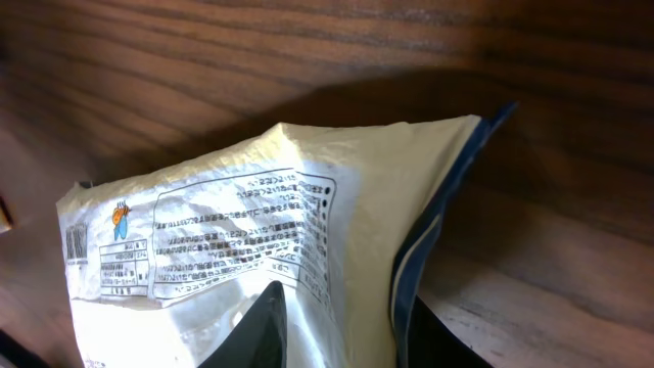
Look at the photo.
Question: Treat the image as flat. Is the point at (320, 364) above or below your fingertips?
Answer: In the image, the point at (320, 364) is below the fingertips.

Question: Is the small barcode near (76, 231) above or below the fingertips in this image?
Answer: In the image, the small barcode near (76, 231) is above the fingertips.

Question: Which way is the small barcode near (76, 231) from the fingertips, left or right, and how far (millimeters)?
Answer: About 125 mm to the left, I think.

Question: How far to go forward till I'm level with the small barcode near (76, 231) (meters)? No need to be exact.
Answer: 0.07 m from the fingertips.

